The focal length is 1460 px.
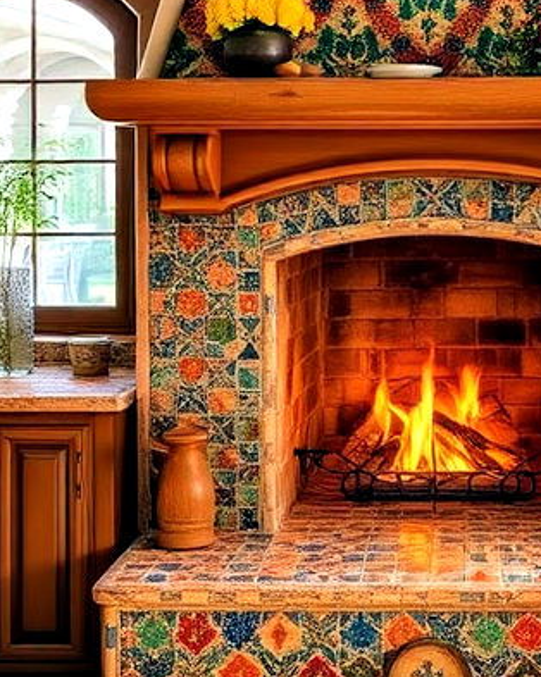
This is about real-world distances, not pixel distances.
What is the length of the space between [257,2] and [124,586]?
160 cm

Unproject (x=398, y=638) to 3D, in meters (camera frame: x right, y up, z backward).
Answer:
(0.34, -0.77, -3.91)

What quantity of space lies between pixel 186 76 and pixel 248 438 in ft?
3.54

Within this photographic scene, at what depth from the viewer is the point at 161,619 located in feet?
13.2

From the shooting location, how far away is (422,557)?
13.6ft

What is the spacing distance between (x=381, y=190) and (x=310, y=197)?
0.21m

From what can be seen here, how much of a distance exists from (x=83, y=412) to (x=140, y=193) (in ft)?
2.15

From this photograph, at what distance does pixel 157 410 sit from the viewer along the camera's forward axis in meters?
4.45

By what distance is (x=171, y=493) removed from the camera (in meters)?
4.29

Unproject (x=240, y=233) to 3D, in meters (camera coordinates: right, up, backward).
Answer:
(-0.09, 0.31, -4.36)

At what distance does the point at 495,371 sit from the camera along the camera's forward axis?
501 centimetres

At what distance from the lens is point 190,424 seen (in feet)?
14.4

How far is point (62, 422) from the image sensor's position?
436 cm

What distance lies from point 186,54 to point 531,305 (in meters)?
1.52

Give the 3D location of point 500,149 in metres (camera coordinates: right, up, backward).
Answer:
(0.67, 0.55, -4.19)

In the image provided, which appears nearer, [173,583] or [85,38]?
[173,583]

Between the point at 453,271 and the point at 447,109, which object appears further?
the point at 453,271

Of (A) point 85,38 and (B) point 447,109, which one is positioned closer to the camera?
(B) point 447,109

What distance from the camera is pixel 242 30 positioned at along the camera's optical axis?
13.2ft

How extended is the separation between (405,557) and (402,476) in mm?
631

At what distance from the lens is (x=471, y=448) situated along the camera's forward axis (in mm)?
4843
